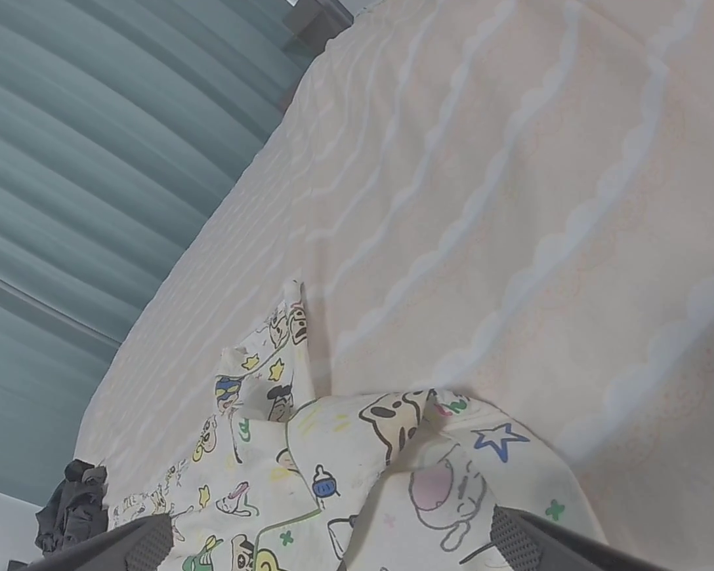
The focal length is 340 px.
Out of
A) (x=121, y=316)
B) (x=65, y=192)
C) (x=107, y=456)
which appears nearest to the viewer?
(x=107, y=456)

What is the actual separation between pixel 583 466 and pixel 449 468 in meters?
0.061

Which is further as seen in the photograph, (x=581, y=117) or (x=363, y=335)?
(x=363, y=335)

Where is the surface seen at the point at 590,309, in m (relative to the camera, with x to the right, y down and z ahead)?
(0.112, 0.008, 0.147)

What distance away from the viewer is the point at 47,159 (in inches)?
40.31

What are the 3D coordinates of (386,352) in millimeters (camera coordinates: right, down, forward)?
(21, 45, 231)

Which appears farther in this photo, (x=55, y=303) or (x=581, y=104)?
(x=55, y=303)

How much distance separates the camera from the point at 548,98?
0.205 m

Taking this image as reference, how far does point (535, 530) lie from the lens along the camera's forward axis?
6.1cm

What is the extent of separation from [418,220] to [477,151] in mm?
69

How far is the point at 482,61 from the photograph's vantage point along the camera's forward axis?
25.0 centimetres

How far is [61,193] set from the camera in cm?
109.4

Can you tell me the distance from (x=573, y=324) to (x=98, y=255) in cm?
165.8

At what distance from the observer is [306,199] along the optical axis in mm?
465

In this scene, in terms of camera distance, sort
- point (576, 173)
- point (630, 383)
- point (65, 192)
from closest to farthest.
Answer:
point (630, 383) < point (576, 173) < point (65, 192)

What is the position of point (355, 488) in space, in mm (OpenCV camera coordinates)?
(1, 97, 146)

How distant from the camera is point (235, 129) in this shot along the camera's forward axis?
1.344 meters

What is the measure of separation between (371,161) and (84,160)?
137.4cm

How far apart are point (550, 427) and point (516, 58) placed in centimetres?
25.5

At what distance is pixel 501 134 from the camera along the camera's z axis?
0.748ft

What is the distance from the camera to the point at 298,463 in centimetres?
16.7

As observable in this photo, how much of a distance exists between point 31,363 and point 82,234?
768 millimetres

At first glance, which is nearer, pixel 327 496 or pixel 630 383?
pixel 630 383
